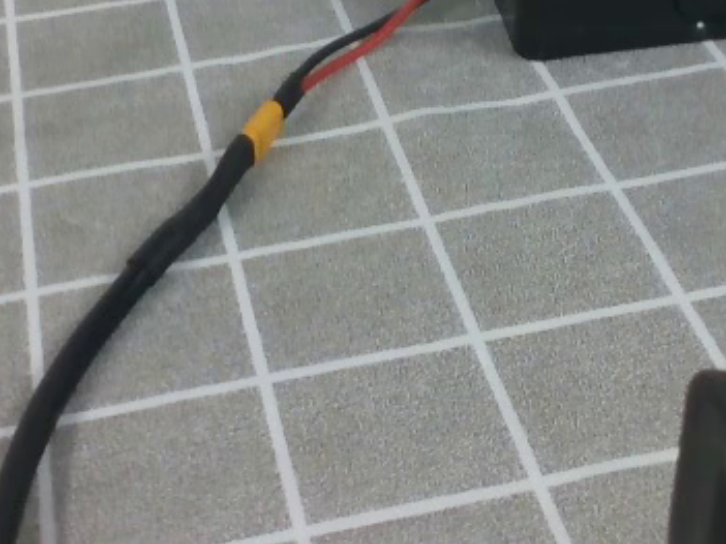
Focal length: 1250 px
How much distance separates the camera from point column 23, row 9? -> 38.3 cm
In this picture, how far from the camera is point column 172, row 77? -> 35.5 cm
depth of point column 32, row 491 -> 25.9 cm
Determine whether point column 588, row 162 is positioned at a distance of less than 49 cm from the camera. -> yep
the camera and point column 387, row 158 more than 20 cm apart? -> yep
